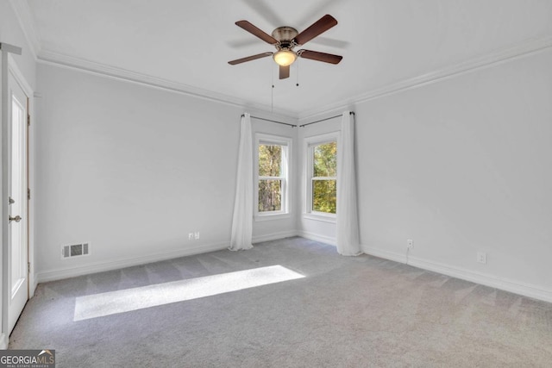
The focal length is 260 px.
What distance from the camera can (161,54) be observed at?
3025 millimetres

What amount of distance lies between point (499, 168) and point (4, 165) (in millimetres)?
4570

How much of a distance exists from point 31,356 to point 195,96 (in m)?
3.51

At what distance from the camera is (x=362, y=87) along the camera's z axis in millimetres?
3984

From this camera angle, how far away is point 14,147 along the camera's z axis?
2.36m

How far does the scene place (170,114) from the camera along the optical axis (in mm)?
3891

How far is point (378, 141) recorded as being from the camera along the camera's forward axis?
4117 mm

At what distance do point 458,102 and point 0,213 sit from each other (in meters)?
4.54

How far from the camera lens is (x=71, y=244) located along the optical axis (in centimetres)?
315

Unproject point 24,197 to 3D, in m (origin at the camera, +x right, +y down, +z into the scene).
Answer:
(-2.44, 0.13, 2.52)

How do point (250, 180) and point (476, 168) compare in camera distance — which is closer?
point (476, 168)

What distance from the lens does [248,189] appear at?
4586 millimetres

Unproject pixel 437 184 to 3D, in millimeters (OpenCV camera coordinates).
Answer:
(2133, 0, 3428)

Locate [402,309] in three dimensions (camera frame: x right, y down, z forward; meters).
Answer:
(1.19, 1.18, 2.44)

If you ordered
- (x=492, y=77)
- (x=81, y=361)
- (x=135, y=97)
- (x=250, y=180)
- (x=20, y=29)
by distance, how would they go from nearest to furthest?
(x=81, y=361), (x=20, y=29), (x=492, y=77), (x=135, y=97), (x=250, y=180)

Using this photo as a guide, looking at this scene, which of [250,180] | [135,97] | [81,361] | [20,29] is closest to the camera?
[81,361]

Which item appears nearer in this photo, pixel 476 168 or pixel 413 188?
pixel 476 168

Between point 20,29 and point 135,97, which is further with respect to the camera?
point 135,97

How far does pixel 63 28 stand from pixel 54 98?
2.92ft

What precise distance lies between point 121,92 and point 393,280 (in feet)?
14.0

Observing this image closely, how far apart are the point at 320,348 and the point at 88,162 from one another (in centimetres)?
334

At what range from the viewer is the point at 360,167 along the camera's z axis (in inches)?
172

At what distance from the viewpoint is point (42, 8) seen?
224 cm
